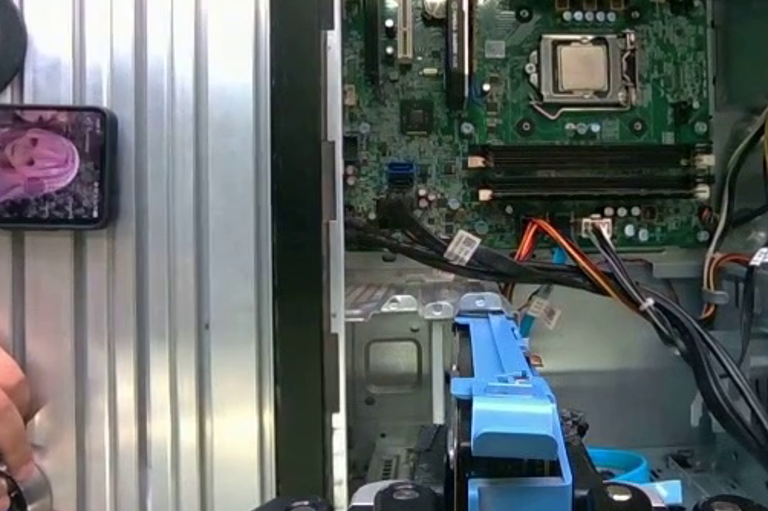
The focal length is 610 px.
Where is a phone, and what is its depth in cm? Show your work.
Pixel: (45, 155)
Edge pixels: (47, 106), (47, 228)
Apparent size = 228 − 106 = 122 px
True size ≈ 7.8 cm
Depth = focal length × true size / apparent size = 610 × 7.8 / 122 = 39.0 cm
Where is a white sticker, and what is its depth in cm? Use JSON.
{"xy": [459, 251], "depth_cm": 32.7}
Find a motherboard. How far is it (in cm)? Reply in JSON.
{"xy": [523, 25], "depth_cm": 40.0}
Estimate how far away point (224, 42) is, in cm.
40.4
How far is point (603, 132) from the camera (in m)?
0.402
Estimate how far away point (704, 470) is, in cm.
40.2
